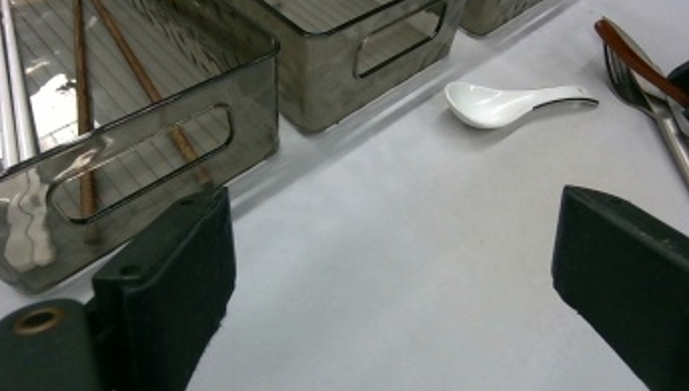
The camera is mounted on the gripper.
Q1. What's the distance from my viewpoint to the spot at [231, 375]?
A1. From the viewpoint of this photo, the spot at [231, 375] is 196 mm away.

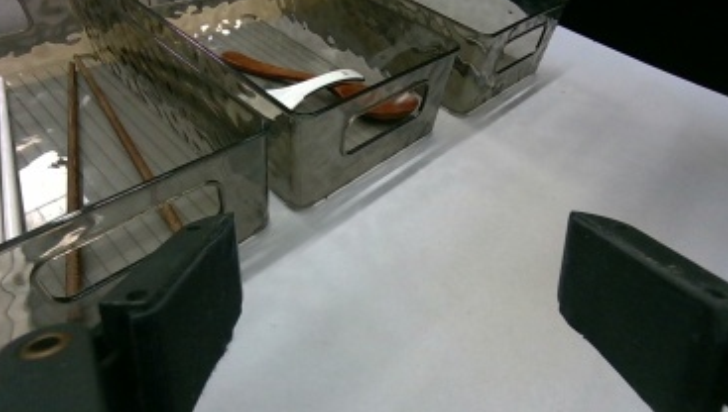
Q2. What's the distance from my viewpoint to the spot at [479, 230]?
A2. From the viewpoint of this photo, the spot at [479, 230] is 293 mm away.

